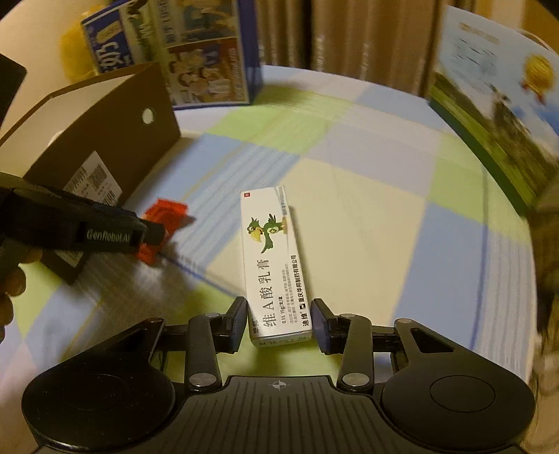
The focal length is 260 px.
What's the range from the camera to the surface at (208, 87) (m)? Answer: 0.314
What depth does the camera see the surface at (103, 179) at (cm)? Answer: 21.2
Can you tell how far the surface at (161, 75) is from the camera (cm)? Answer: 23.3
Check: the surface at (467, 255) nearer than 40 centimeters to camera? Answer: yes
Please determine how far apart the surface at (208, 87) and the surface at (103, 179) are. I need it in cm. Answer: 20.1
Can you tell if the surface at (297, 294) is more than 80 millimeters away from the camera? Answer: yes
